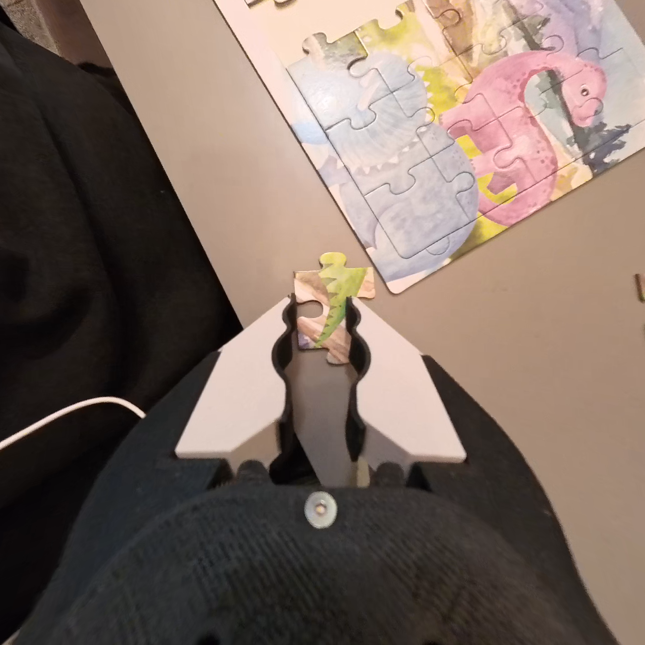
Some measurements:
Is it the case that point 597,429 lies farther from the camera than point 398,580?
(A) No
(B) Yes

(B)

Along the viewing direction, how far away is point 11,476?
(A) 8.1in
(B) 4.2in

(B)

What distance is point 357,280 from the camera at?
(A) 6.3in
(B) 3.0in

(A)

Identify whichever of point 620,158 and point 521,503 lies farther from the camera.
(A) point 620,158
(B) point 521,503

(A)

Camera-to-point 404,323 range?
(A) 10.5in
(B) 3.7in
(C) 6.2in

(C)

In three-dimensional space, how far apart are point 357,280 and point 620,158?
(A) 1.8in
(B) 7.0in
(C) 3.5in
(D) 14.0in

(B)

what is distance between point 404,323 and point 398,580
(A) 5.1in
(B) 10.8in

(A)

